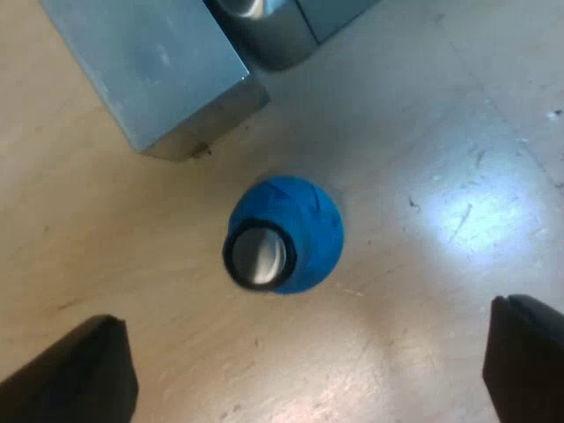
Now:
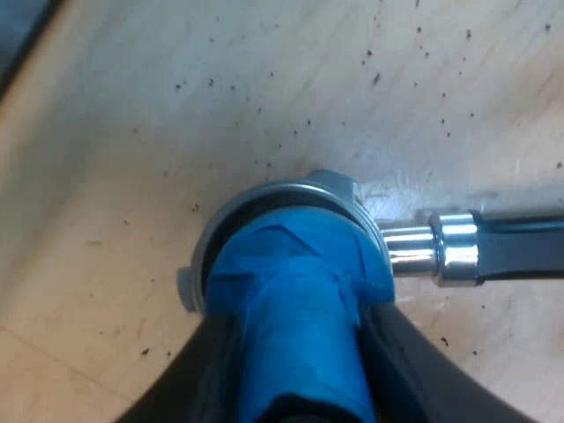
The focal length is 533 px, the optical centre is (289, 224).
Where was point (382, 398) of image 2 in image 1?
on the gripper
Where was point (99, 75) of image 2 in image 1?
out of view
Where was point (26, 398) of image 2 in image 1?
[450, 113]
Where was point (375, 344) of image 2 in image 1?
on the gripper
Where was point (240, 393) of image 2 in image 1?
on the gripper
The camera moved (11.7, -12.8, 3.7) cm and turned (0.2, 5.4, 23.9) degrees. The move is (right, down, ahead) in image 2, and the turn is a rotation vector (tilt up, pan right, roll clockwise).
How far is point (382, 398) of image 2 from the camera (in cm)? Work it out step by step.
Match in image 1: it moves with the camera, so can't triangulate
Depth ≈ 9.2 cm
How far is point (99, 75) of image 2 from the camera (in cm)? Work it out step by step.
Match in image 1: out of view, so can't triangulate
Depth ≈ 18.7 cm
